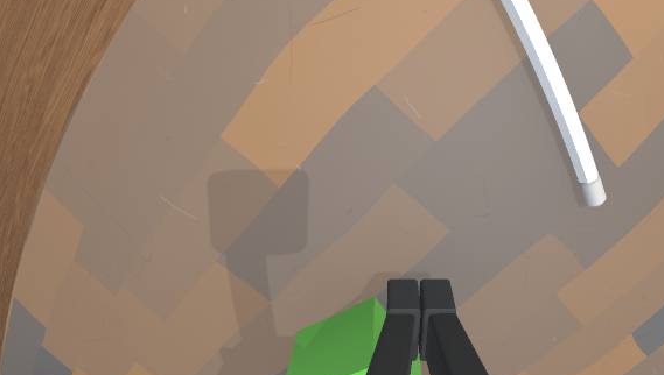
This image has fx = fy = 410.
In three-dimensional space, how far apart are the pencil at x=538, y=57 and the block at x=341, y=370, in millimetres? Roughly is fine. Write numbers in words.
one hundred fourteen millimetres
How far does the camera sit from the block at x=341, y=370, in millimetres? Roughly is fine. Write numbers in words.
one hundred twenty-three millimetres
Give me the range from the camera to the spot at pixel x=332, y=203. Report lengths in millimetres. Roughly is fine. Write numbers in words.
one hundred thirty-eight millimetres
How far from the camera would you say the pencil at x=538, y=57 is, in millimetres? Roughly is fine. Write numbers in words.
one hundred five millimetres
